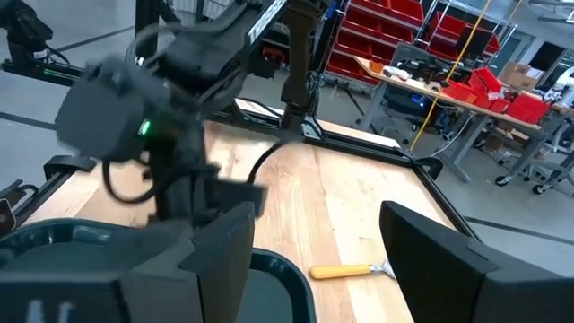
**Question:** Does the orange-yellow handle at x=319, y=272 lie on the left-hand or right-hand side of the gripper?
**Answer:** right

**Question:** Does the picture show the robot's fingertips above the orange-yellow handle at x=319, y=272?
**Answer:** yes

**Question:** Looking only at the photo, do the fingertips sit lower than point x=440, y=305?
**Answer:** no

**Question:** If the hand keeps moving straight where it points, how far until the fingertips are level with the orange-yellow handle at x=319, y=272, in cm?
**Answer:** 22.5 centimeters

